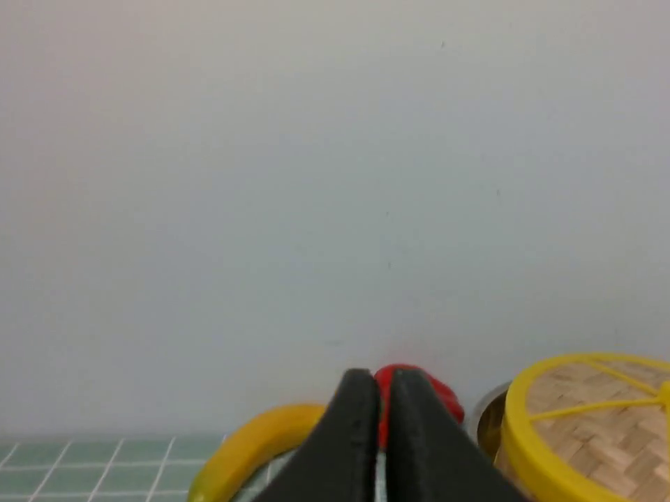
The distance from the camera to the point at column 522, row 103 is 52.4 centimeters.
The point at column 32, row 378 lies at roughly 58.3 centimeters from the camera.
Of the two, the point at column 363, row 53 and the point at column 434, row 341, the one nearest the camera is the point at column 363, row 53.
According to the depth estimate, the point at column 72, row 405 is 59.4 centimeters from the camera.
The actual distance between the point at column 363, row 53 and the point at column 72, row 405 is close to 40.9 centimeters.
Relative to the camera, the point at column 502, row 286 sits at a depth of 58.2 centimeters.
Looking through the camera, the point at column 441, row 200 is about 54.7 centimeters away.
